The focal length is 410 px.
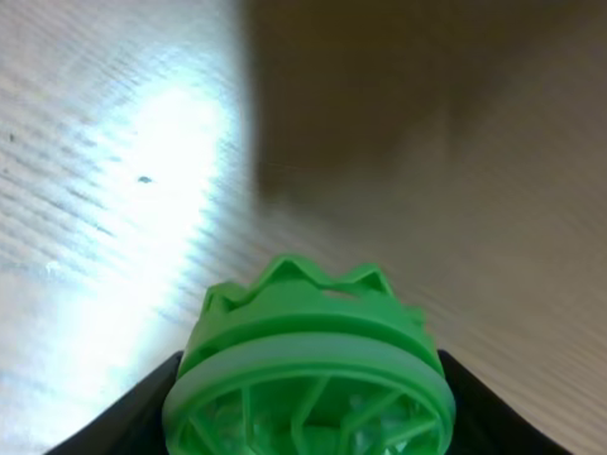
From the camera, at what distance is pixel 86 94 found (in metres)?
0.110

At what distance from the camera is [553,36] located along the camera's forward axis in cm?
10.7

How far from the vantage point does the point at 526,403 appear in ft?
0.672

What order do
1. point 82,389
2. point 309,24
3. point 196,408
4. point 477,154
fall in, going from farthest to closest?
point 82,389 → point 477,154 → point 309,24 → point 196,408

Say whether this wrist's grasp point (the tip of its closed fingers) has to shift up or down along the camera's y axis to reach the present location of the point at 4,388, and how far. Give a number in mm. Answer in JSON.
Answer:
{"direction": "down", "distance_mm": 38}

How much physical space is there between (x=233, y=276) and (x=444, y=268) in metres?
0.077

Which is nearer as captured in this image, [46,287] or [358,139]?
[358,139]

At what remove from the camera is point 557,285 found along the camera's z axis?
159 mm

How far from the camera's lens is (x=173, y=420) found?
0.226 feet

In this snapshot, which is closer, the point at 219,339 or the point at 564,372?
the point at 219,339

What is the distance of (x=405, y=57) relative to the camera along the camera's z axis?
0.356ft

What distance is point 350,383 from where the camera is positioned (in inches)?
2.64

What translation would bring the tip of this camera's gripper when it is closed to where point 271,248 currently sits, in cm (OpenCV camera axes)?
(-1.0, -2.7, 4.7)

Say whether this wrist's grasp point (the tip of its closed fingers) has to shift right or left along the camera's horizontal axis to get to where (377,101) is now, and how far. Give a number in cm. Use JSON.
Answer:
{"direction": "right", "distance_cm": 2.2}

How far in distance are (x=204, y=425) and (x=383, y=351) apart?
33 millimetres

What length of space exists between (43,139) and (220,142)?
0.166 feet

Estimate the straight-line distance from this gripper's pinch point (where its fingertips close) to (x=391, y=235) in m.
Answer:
0.064

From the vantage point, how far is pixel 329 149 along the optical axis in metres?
0.122

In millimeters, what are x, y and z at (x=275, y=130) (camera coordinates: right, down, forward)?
(-8, -28, 118)

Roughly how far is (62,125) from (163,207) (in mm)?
36

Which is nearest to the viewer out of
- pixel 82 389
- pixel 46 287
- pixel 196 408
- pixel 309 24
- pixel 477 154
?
pixel 196 408

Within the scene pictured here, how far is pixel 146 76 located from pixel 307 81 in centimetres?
4.3

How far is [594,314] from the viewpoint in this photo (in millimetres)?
169

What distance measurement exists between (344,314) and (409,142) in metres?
0.071

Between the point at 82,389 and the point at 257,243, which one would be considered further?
the point at 82,389

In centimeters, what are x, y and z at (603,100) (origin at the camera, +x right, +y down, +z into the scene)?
(8.7, -3.7, 11.8)

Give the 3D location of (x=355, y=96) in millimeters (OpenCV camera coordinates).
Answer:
(15, -36, 114)
